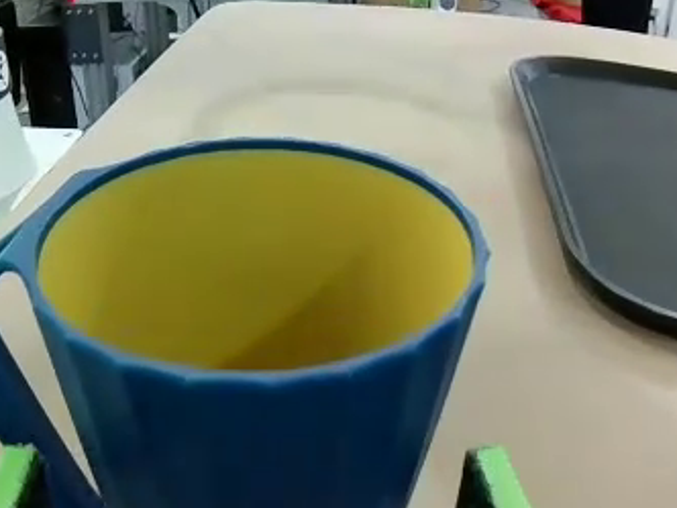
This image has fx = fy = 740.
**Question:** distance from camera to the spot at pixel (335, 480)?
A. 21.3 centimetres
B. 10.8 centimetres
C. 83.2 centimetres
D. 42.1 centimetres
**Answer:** B

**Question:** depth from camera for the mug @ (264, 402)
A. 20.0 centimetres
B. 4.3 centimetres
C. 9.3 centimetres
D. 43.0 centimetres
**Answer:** C

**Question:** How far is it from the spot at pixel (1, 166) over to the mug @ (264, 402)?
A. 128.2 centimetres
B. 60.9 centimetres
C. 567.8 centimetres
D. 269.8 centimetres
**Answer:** B

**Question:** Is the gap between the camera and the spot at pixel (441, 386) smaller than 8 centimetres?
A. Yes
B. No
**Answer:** B

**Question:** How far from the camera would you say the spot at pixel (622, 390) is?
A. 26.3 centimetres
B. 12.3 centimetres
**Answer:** A

